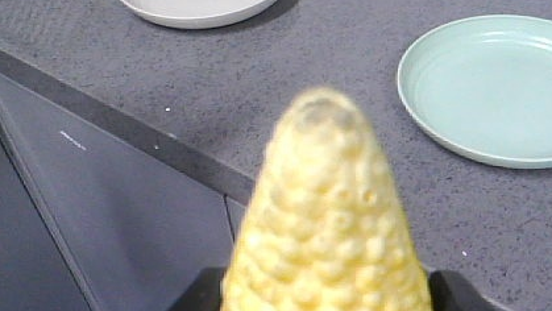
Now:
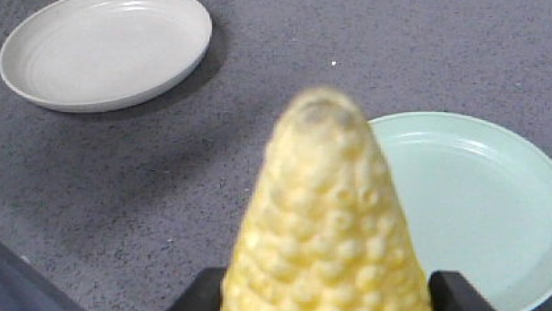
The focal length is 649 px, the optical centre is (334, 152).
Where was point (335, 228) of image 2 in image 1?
moved
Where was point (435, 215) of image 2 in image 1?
[512, 93]
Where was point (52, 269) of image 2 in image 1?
[195, 142]
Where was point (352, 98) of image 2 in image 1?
[423, 13]
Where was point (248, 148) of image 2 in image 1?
[341, 52]
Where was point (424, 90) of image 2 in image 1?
[485, 5]
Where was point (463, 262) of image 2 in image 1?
[541, 124]
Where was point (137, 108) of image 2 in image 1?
[237, 26]
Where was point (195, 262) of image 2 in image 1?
hidden
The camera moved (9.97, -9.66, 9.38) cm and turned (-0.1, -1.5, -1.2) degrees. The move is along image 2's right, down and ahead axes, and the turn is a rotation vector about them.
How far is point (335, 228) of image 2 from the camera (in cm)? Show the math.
Match in image 1: it moved, so can't triangulate
Depth by eye: about 9.2 cm
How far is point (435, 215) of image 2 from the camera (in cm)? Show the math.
Match in image 1: (512, 93)
Lens distortion: small
With the camera's turn undone = (512, 93) rotated by (0.1, 1.5, 1.2) degrees = (532, 95)
Shift in y = 95 - 215 = -120 px
Pixels from centre = 95 - 152 = -57 px
Depth = (focal length * move down - pixels from centre * move ahead) / shift = (649 * (-9.66) - (-57) * 9.38) / (-120) = (-6269.34 - (-534.66)) / (-120) = -5734.68 / (-120) = 47.8 cm
